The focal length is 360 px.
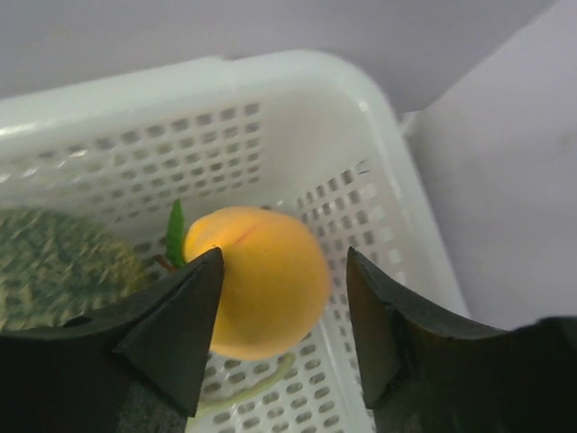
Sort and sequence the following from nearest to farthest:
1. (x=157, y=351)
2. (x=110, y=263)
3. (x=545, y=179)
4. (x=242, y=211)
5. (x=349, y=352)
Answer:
(x=157, y=351), (x=110, y=263), (x=242, y=211), (x=545, y=179), (x=349, y=352)

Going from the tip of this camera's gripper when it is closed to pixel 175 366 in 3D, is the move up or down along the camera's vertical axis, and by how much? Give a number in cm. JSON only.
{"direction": "down", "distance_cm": 2.2}

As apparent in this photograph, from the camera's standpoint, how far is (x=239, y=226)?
15.2cm

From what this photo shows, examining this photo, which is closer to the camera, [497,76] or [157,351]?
[157,351]

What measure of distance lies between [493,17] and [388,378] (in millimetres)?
170

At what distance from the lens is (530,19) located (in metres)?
0.171

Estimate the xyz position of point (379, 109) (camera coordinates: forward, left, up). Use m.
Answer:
(0.142, -0.034, 0.042)

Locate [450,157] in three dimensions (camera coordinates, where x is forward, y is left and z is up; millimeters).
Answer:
(254, -111, 41)

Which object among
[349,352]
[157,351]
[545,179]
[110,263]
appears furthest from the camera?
[349,352]

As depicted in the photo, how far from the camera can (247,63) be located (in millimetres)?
135

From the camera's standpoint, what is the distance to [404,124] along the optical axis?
0.285 metres

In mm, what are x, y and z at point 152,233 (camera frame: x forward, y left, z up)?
(216, 87, -11)

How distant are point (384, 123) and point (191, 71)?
77 millimetres

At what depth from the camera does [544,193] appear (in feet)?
0.620

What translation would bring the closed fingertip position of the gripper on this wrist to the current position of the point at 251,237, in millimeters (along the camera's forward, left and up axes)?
(1, 13, 9)

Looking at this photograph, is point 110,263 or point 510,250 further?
point 510,250

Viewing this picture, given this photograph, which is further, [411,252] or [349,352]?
[349,352]

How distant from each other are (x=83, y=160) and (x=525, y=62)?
21.7cm

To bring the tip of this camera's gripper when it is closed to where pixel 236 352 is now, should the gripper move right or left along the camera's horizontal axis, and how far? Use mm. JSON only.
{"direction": "left", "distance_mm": 20}

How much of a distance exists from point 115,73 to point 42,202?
66 mm

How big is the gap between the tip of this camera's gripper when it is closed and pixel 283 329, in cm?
3.1

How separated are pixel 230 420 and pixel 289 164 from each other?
0.157 m

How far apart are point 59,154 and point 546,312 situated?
10.16 inches

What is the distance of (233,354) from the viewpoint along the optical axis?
0.155 m

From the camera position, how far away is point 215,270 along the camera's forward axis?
0.137m

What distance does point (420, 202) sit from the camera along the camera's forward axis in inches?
5.58

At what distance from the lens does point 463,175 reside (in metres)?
0.245
